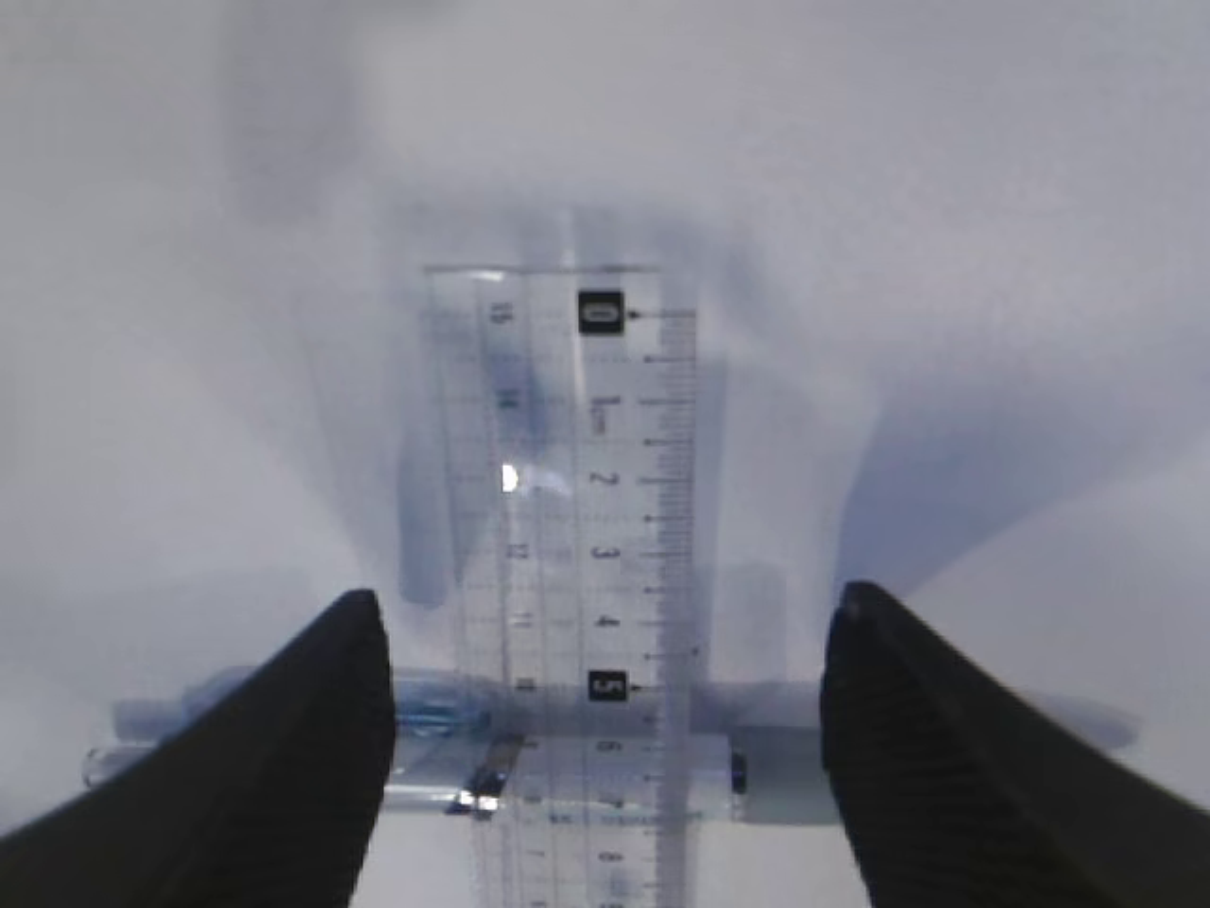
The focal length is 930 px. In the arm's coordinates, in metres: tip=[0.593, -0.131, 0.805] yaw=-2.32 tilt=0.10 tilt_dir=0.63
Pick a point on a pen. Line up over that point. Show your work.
Pen: pixel (426, 727)
Going straight down, the gripper lands at: (599, 613)
Error right in the image ≈ -0.026 m
Error up in the image ≈ -0.022 m
Image right, in the arm's axes = (cos(yaw), sin(yaw)) = (cos(-2.32), sin(-2.32)) = (-0.681, -0.732)
Image up, in the arm's axes = (-sin(yaw), cos(yaw)) = (0.732, -0.681)
Move = error right × image right + error up × image up = -0.026 × (-0.681, -0.732) + (-0.022) × (0.732, -0.681) = (0.002, 0.034) m
Goal = tip + move = (0.593, -0.131) + (0.002, 0.034) = (0.595, -0.097) m
Length of the move = √(0.002² + 0.034²) = 0.034 m
Already lined up (within 0.02 m)? 0.034 ≥ 0.02, so no
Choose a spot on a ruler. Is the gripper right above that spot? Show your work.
Ruler: pixel (570, 475)
Going straight down, the gripper lands at: (599, 613)
Error right in the image ≈ -0.003 m
Error up in the image ≈ 0.024 m
Image right, in the arm's axes = (cos(yaw), sin(yaw)) = (cos(-2.32), sin(-2.32)) = (-0.681, -0.732)
Image up, in the arm's axes = (-sin(yaw), cos(yaw)) = (0.732, -0.681)
Move = error right × image right + error up × image up = -0.003 × (-0.681, -0.732) + 0.024 × (0.732, -0.681) = (0.020, -0.014) m
Goal = tip + move = (0.593, -0.131) + (0.020, -0.014) = (0.613, -0.145) m
Length of the move = √(0.020² + (-0.014)²) = 0.024 m
Lined up (within 0.02 m)? 0.024 ≥ 0.02, so no
